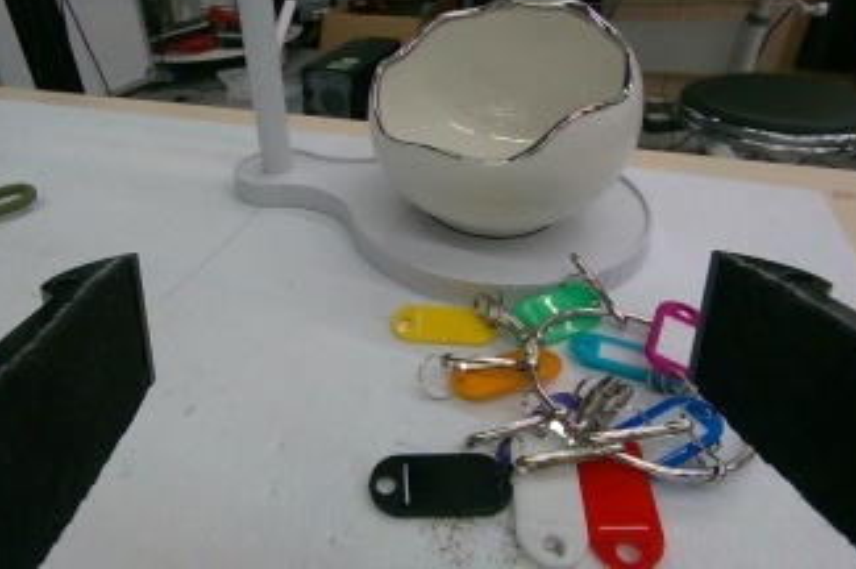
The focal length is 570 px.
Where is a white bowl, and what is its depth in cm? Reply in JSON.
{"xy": [507, 117], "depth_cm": 33.2}
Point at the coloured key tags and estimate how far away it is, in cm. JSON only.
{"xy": [551, 504], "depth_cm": 18.2}
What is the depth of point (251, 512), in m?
0.191
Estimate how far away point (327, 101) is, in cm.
173.4
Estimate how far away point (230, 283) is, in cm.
29.9
